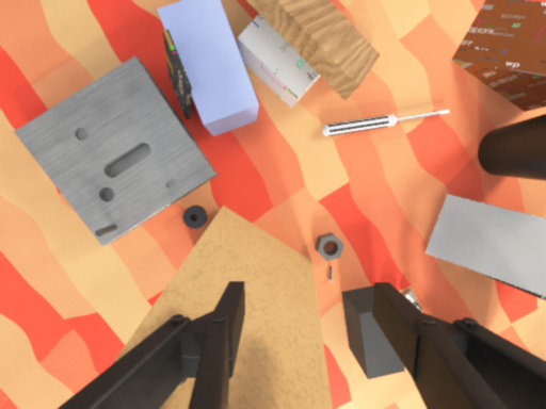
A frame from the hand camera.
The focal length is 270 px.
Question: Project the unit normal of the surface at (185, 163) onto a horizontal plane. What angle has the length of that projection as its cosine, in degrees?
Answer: 90

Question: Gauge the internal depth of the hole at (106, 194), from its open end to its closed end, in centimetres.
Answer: 1

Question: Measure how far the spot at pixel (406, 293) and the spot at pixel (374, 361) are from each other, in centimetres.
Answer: 8

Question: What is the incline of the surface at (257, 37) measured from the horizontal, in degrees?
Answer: 0

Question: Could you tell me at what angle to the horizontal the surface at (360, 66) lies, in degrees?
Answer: 41

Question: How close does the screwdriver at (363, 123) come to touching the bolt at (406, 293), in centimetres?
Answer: 18

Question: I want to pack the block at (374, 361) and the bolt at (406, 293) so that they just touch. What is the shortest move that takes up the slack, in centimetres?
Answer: 3

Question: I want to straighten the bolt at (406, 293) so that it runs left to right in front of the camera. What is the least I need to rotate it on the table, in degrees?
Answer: 51

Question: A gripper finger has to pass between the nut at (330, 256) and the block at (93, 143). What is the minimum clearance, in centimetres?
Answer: 13

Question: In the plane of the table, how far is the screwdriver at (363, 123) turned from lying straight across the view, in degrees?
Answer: 9

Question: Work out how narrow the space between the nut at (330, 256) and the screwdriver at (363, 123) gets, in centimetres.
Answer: 10

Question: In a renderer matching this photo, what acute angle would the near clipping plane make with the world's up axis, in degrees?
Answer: 82

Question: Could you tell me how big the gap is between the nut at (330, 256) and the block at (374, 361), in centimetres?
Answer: 5

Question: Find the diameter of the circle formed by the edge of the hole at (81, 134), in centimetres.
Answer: 1

